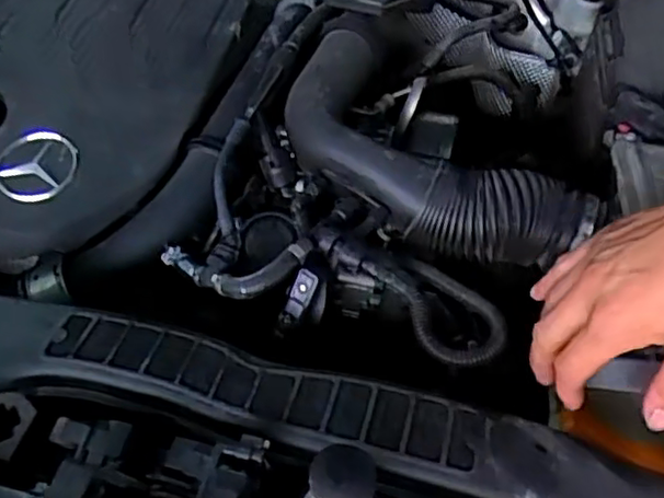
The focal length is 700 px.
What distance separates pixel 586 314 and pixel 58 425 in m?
0.313

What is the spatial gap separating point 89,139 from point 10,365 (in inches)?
9.04

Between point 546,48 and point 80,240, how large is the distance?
2.147 feet

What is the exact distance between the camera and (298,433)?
0.420 metres

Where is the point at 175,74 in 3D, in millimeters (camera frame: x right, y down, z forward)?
(-142, -159, 642)

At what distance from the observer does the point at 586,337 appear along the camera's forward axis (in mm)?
397

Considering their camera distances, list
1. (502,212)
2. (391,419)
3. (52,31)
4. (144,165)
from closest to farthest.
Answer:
(391,419) < (502,212) < (144,165) < (52,31)

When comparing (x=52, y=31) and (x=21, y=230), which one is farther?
(x=52, y=31)

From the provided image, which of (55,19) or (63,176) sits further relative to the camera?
(55,19)

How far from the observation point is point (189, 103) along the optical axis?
2.041ft

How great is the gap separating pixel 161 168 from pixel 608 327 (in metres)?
0.379

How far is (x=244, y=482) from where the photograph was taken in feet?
1.252

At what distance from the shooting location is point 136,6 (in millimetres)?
695

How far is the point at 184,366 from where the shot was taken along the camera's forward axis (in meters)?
0.455

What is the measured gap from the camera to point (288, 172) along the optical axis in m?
0.592

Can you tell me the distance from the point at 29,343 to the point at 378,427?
23.6 cm

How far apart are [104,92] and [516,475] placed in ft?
1.541

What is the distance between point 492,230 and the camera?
0.537 metres

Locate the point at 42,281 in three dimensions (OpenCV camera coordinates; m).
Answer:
(-0.240, 0.027, 0.585)

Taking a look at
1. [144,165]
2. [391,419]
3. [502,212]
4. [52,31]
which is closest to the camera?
[391,419]

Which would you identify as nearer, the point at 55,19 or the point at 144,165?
the point at 144,165

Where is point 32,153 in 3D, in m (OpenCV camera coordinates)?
(-0.254, -0.081, 0.598)

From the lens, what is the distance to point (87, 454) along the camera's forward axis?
1.328ft
